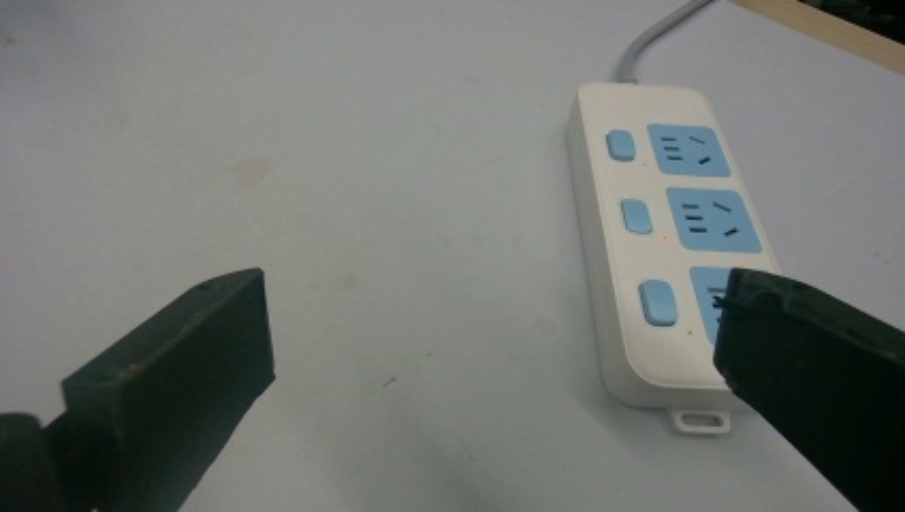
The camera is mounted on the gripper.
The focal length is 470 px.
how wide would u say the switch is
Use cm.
1.3
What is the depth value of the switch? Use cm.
17.4
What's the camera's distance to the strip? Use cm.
19.5
